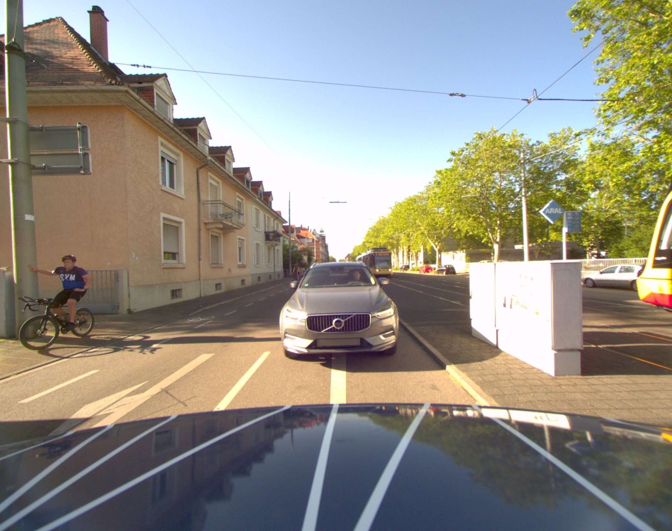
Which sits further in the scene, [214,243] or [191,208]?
[214,243]

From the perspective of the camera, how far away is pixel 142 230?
33.0 ft

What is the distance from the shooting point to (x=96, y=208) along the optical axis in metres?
9.23

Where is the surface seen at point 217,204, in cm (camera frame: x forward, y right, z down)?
(1664, -733, -374)

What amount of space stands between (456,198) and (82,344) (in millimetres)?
34328

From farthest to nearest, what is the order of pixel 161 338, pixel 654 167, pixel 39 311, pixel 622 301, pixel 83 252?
pixel 654 167, pixel 622 301, pixel 83 252, pixel 161 338, pixel 39 311

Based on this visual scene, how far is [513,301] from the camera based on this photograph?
12.6 ft

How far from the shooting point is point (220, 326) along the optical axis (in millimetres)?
8042

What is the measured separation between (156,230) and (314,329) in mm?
10107

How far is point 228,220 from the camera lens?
693 inches

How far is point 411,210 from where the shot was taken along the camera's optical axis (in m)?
45.3

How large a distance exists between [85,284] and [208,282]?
871cm

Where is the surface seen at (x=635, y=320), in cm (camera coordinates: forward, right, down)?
(667, 744, 137)

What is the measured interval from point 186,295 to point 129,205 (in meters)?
4.76

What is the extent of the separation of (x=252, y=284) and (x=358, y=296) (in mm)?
18826

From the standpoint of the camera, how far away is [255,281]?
2321 cm

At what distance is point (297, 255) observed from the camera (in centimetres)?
3876

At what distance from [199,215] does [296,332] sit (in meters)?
12.5

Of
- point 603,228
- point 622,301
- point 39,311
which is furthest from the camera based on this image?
point 603,228

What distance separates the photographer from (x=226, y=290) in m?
17.2

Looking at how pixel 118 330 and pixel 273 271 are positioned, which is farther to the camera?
pixel 273 271

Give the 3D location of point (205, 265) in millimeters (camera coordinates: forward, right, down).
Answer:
(14673, -7099, 10)

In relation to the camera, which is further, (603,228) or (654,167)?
(603,228)
